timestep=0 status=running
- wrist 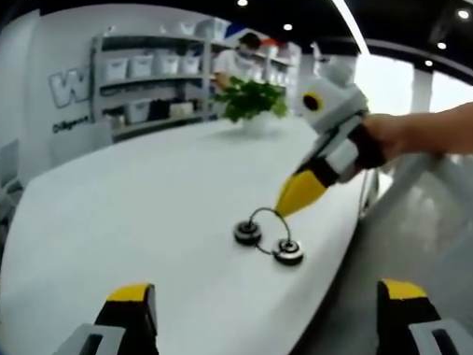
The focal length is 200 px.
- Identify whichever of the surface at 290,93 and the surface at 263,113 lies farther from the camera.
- The surface at 290,93
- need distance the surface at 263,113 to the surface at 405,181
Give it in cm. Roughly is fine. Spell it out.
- Seventy-seven centimetres
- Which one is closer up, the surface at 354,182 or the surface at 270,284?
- The surface at 270,284
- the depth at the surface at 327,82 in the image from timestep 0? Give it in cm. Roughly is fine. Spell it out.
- Eighteen centimetres
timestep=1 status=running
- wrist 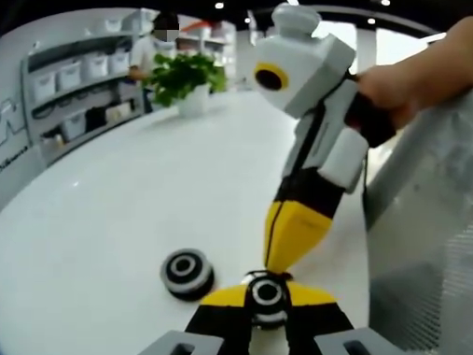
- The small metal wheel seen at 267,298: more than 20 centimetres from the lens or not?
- No
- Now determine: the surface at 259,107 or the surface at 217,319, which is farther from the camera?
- The surface at 259,107
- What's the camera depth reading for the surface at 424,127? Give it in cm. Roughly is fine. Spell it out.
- Fifteen centimetres
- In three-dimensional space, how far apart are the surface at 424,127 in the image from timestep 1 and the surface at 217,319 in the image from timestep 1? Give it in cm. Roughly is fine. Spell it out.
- Twenty-seven centimetres
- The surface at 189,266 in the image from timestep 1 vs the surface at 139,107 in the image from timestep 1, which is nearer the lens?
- The surface at 189,266 in the image from timestep 1
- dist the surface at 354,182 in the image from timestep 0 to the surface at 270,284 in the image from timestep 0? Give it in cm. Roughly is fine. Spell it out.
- Forty-one centimetres
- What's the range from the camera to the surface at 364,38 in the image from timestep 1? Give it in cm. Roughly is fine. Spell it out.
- Three hundred twenty-seven centimetres
